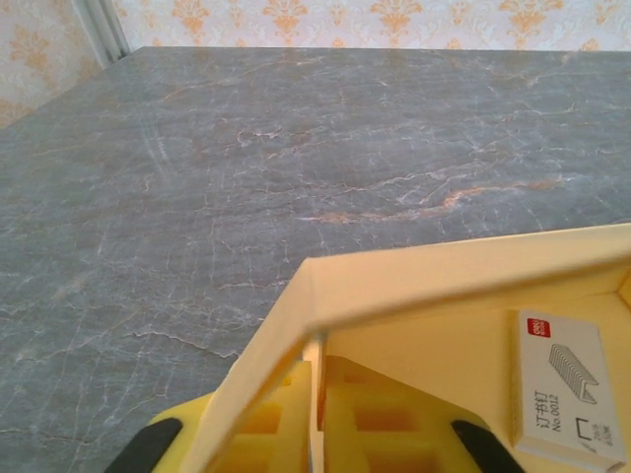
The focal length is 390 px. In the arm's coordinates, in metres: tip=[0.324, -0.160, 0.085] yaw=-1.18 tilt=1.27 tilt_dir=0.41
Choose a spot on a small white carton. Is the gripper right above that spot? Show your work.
Small white carton: at (557, 389)
Going straight down, the gripper lands: below the image
Gap right in the image ≈ 0.090 m
Gap up in the image ≈ 0.025 m
Image right, in the arm's axes = (cos(yaw), sin(yaw)) = (cos(-1.18), sin(-1.18)) = (0.381, -0.925)
Image up, in the arm's axes = (-sin(yaw), cos(yaw)) = (0.925, 0.381)
Move = gap right × image right + gap up × image up = 0.090 × (0.381, -0.925) + 0.025 × (0.925, 0.381) = (0.057, -0.074) m
Target = tip + move = (0.324, -0.160) + (0.057, -0.074) = (0.381, -0.234) m
Distance to move = √(0.057² + (-0.074)²) = 0.093 m
Lined up (within 0.02 m)? 0.093 ≥ 0.02, so no
